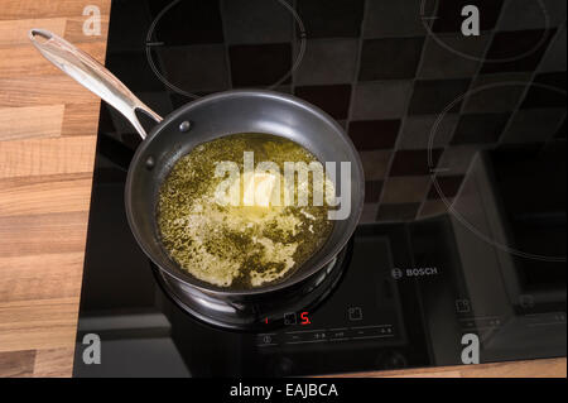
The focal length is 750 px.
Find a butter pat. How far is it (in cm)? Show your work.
Pixel: (260, 188)
Opposite edges: (245, 202), (275, 176)
Apparent span = sqrt((275 - 245)**2 + (202 - 176)**2) = 40 px
Actual span ~ 4.3 cm
Distance = focal length * actual span / apparent span = 750 * 4.3 / 40 = 80.6 cm
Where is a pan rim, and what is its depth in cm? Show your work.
Pixel: (301, 269)
Opposite edges: (126, 204), (364, 188)
Apparent span = sqrt((364 - 126)**2 + (204 - 188)**2) = 239 px
Actual span ~ 21.9 cm
Distance = focal length * actual span / apparent span = 750 * 21.9 / 239 = 68.7 cm
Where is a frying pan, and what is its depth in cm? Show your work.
Pixel: (206, 130)
Opposite edges: (29, 37), (357, 219)
Apparent span = sqrt((357 - 29)**2 + (219 - 37)**2) = 375 px
Actual span ~ 40.4 cm
Distance = focal length * actual span / apparent span = 750 * 40.4 / 375 = 80.8 cm
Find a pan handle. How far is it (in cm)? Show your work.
Pixel: (91, 76)
Opposite edges: (32, 29), (159, 121)
Apparent span = sqrt((159 - 32)**2 + (121 - 29)**2) = 157 px
Actual span ~ 16.8 cm
Distance = focal length * actual span / apparent span = 750 * 16.8 / 157 = 80.3 cm
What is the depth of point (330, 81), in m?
0.891
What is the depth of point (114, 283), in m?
0.770
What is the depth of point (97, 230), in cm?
79.2
